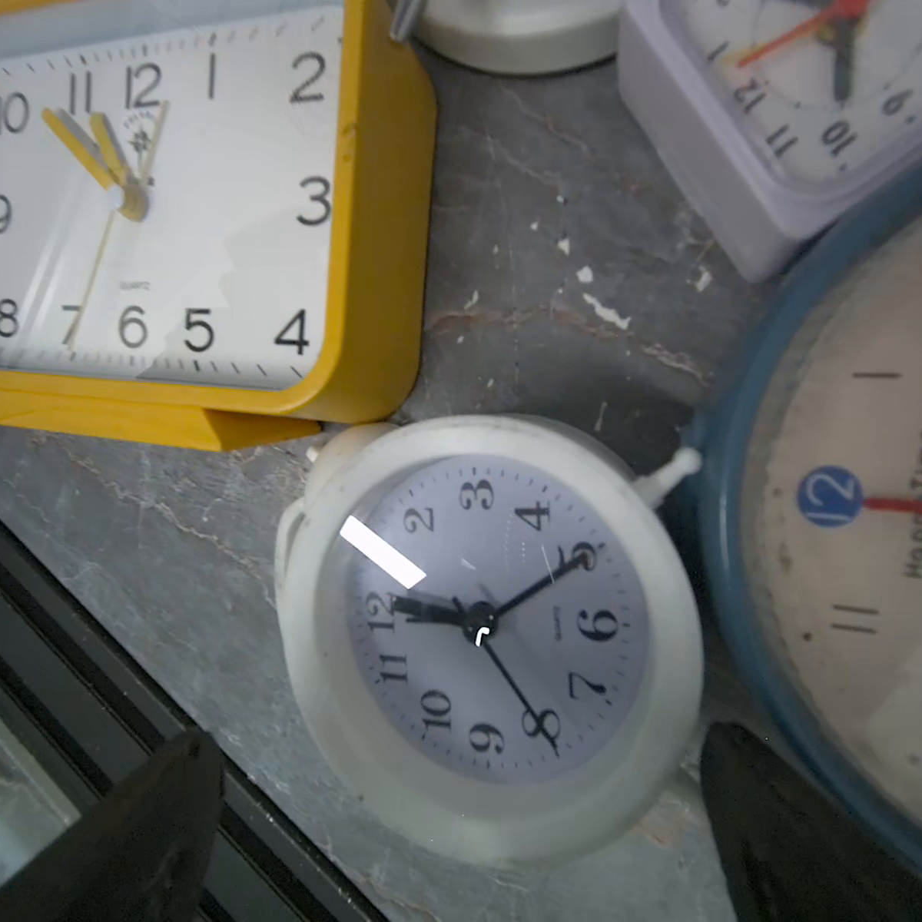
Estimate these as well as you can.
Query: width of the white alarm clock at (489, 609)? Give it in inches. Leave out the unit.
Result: 3.4
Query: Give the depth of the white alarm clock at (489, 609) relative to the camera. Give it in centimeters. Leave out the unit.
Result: 11.1
